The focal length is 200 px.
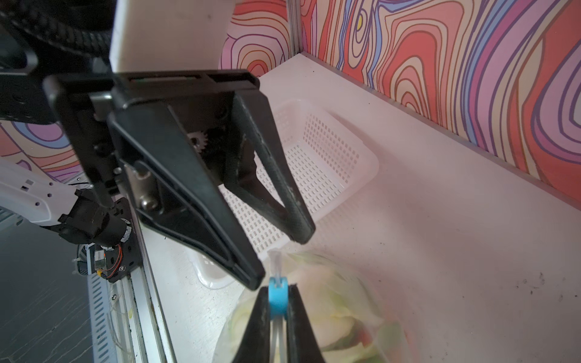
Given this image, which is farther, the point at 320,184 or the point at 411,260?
the point at 320,184

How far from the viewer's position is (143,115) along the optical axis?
79 millimetres

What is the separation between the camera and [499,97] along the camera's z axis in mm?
405

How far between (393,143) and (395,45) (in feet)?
0.783

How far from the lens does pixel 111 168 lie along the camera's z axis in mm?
106

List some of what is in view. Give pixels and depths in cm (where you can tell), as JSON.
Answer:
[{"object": "zipper strip", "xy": [274, 257]}, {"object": "white perforated basket", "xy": [330, 147], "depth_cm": 44.9}]

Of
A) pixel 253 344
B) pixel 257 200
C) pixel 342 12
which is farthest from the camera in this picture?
pixel 342 12

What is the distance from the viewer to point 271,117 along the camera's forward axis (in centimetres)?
11.3

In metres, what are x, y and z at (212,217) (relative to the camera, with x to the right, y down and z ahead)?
(-0.025, 0.013, 0.078)

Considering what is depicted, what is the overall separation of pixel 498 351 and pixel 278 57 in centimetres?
90.5

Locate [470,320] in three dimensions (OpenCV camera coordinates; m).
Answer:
(0.291, 0.199, 0.309)

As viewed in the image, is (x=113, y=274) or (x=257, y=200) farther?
(x=113, y=274)

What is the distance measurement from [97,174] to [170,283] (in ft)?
1.280

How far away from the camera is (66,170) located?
61.6 cm

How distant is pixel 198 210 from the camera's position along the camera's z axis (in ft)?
0.270

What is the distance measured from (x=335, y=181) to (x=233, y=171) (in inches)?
14.48

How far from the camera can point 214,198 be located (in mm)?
79

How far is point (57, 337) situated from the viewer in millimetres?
394
